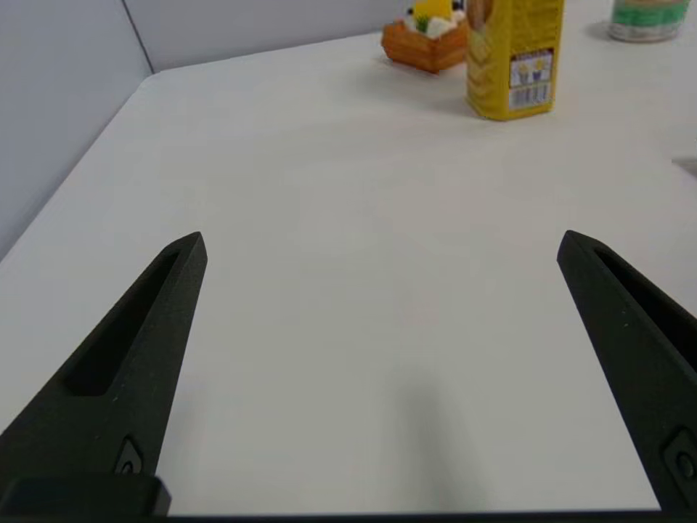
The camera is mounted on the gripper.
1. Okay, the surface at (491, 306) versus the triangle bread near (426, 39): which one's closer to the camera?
It's the surface at (491, 306).
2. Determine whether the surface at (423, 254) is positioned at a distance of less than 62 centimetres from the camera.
yes
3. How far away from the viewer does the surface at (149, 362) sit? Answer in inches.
Looks like 3.3 inches.
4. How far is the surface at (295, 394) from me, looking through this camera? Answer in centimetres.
The depth is 21.4 centimetres.
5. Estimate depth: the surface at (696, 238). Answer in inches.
It's 9.6 inches away.
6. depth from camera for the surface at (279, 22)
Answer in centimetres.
59.1 centimetres, roughly.
